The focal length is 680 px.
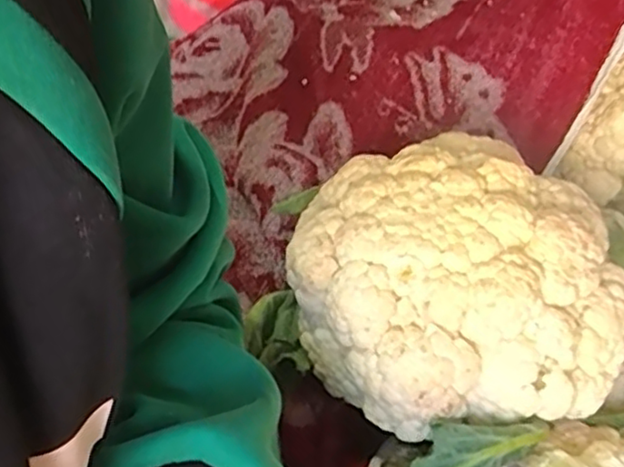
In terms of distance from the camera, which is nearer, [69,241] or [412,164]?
[69,241]

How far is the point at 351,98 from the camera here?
50.5cm

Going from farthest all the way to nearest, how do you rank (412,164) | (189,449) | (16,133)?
(412,164) → (189,449) → (16,133)

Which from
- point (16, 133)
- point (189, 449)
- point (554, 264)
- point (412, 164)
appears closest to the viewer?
point (16, 133)

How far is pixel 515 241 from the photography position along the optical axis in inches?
13.57

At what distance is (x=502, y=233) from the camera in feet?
1.139

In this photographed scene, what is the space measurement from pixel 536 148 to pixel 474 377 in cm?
22.7

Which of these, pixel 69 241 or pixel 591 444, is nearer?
pixel 69 241

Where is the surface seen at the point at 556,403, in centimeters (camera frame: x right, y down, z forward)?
(11.9, 8.3, 33.6)

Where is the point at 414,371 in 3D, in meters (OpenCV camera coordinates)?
(0.049, 0.066, 0.330)

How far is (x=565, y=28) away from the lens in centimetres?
48.5

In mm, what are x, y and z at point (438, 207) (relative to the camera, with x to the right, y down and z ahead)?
(66, -14, 358)

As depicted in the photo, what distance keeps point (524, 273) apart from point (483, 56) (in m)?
0.229

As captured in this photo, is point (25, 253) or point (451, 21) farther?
point (451, 21)

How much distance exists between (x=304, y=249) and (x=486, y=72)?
0.223 m

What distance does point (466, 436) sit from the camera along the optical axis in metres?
0.324

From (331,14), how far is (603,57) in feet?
0.688

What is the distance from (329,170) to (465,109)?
0.111 meters

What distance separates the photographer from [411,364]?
0.331 meters

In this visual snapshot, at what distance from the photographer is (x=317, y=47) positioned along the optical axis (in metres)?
0.537

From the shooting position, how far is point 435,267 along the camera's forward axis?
1.122 feet

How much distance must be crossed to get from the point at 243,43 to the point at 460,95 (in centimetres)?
20.7

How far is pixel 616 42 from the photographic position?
473 millimetres
